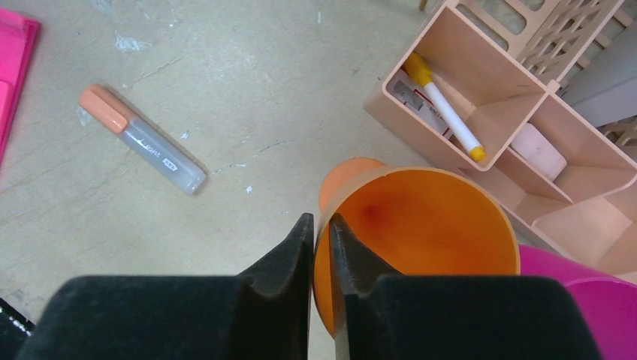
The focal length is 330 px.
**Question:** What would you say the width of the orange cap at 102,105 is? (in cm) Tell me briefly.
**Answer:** The orange cap at 102,105 has a width of 2.3 centimeters.

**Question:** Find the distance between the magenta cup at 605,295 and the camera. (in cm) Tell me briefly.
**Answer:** In this image, the depth of the magenta cup at 605,295 is roughly 14.3 centimeters.

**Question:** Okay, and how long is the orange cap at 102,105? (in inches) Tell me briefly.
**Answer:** The true length of the orange cap at 102,105, not its pixel size, is 1.7 inches.

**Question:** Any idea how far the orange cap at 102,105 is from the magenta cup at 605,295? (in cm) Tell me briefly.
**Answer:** Straight-line distance, the orange cap at 102,105 to the magenta cup at 605,295: 34.2 centimeters.

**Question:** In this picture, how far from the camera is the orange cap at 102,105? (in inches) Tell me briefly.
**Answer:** Measured from the camera, the orange cap at 102,105 is 10.1 inches away.

